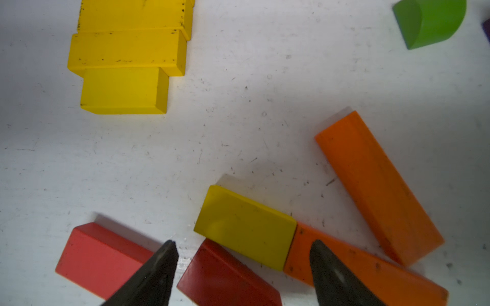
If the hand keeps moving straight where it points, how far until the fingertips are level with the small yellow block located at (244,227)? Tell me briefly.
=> Looks like 1.6 centimeters.
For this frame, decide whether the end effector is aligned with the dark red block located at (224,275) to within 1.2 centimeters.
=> no
